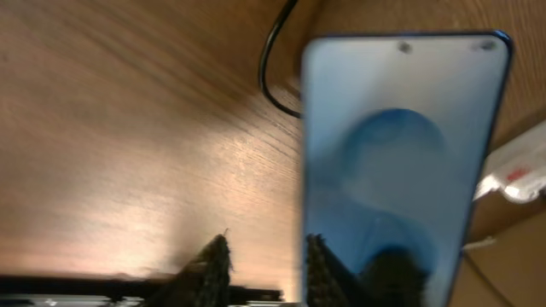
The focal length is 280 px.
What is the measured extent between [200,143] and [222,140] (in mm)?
19

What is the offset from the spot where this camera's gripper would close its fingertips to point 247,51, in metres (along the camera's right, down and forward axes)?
(-0.016, -0.102, 0.090)

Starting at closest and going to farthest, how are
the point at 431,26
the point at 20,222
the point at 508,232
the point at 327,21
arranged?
the point at 327,21 → the point at 431,26 → the point at 20,222 → the point at 508,232

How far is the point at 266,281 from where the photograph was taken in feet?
1.708

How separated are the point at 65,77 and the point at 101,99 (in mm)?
23

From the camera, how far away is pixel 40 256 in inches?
11.74

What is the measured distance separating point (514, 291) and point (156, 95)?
0.784 meters

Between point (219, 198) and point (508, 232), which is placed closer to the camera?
point (219, 198)

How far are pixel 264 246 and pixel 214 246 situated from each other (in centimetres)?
33.5

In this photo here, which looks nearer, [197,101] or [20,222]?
[197,101]

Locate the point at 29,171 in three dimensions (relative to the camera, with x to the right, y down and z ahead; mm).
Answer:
(-191, 14, 214)

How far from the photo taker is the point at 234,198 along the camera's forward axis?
30.2 cm

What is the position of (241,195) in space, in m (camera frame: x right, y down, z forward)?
(-0.035, 0.045, 0.301)

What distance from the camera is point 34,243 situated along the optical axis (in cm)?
28.0

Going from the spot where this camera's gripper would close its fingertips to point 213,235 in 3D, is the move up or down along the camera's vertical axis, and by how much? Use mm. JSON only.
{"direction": "down", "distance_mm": 70}

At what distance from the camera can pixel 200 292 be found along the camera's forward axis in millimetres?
66

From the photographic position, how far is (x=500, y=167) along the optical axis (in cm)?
34.3

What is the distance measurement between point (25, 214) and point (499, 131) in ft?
1.662

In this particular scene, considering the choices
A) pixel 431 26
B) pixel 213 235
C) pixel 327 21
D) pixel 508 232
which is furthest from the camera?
pixel 508 232

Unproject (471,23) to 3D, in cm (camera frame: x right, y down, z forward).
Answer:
(15.1, -10.0, 21.0)

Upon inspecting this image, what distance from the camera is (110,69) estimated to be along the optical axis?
0.566ft

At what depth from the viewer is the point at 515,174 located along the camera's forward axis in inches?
12.78

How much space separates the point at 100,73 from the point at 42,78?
0.033 m

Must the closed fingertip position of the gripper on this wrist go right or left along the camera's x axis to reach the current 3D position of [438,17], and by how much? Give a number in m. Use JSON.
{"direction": "right", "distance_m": 0.121}

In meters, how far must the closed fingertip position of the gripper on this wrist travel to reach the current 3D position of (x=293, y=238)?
0.326

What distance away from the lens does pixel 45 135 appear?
195 millimetres

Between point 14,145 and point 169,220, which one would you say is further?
point 169,220
